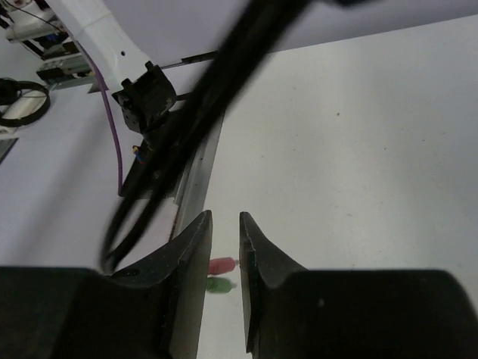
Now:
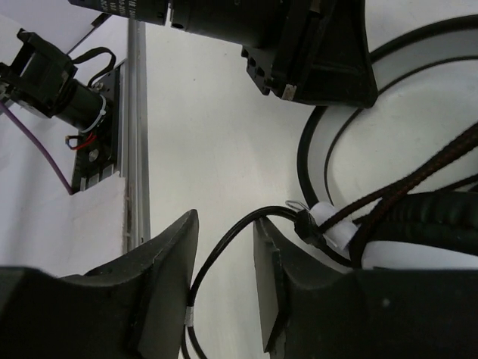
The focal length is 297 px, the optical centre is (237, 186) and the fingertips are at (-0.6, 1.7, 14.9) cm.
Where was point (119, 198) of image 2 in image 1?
[168, 221]
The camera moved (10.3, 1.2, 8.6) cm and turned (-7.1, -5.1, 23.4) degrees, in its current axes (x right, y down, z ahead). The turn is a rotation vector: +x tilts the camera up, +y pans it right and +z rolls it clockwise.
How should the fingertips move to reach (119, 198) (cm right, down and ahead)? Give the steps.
Same point in image 1: (168, 221)
Lens distortion: small
Corrected for the turn = (168, 221) rotated by (7.1, 5.1, -23.4) degrees = (207, 203)
Parallax in x = 207 − 119 = 88 px
Pixels from centre = 207 − 237 = -30 px
Depth = (focal length × move right − pixels from centre × move ahead) / parallax = (297 × 10.3 − (-30) × 8.6) / 88 = (3059.1 − (-258)) / 88 = 3317.1 / 88 = 37.7 cm
Right of the camera = (x − centre x) × depth / focal length = (119 − 237) × 37.7 / 297 = -15.0 cm
Down from the camera = (y − centre y) × depth / focal length = (198 − 186) × 37.7 / 297 = 1.5 cm
Offset = (right, down, depth) − fingertips = (-15.0, 1.5, 37.7) − (-0.6, 1.7, 14.9) = (-14.4, -0.2, 22.8) cm
Would the fingertips close on that exact spot? no
